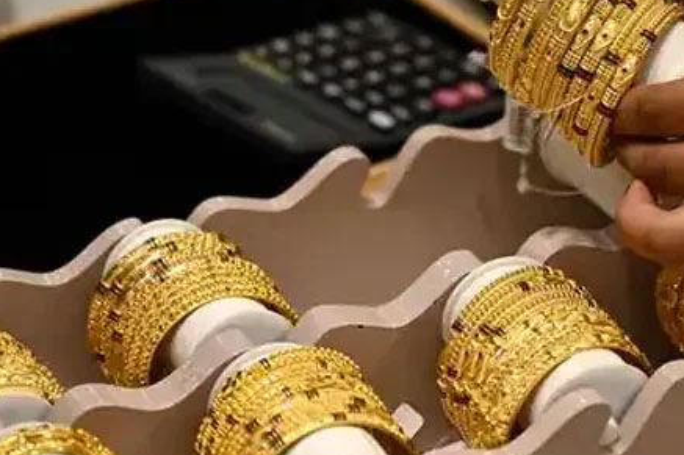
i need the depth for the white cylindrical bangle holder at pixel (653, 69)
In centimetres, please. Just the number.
77.0
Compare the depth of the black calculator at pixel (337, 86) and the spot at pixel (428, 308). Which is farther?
black calculator at pixel (337, 86)
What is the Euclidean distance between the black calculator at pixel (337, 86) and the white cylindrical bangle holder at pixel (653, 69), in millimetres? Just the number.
372
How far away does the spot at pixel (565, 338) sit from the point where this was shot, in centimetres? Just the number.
75.6
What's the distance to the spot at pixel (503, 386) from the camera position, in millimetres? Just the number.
756
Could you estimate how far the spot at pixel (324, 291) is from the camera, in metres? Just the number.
0.879
